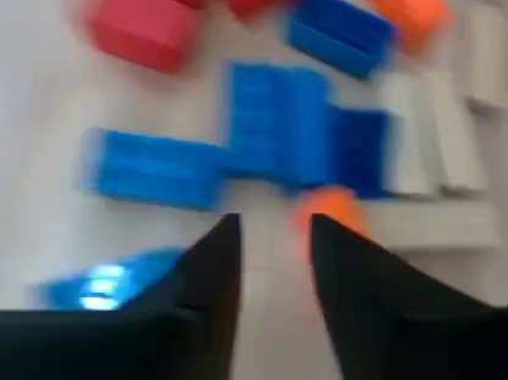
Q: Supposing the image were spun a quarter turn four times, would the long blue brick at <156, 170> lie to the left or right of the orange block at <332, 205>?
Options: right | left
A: left
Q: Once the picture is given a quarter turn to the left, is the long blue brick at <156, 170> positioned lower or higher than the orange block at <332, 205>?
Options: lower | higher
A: lower
